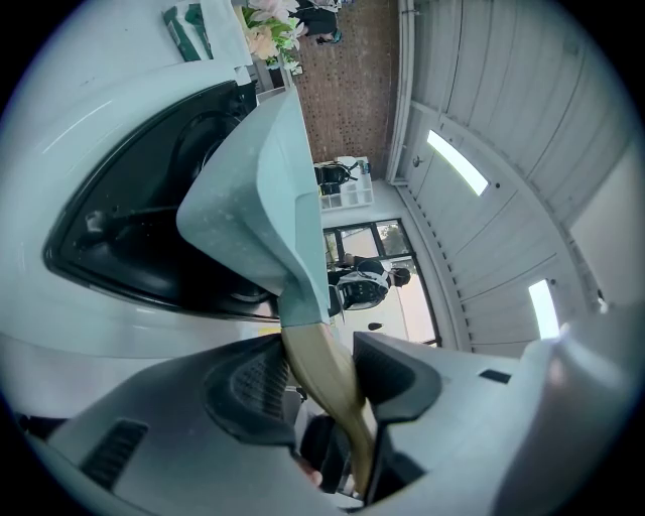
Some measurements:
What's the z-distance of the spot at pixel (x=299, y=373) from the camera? 0.07 meters
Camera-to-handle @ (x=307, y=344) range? 0.08 meters
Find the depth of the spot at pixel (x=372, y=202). 3.07 meters
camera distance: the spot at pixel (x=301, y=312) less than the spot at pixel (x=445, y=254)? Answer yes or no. Yes
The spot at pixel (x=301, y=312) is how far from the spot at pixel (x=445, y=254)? 3.15 meters
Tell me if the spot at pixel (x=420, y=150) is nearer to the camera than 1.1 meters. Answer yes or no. No
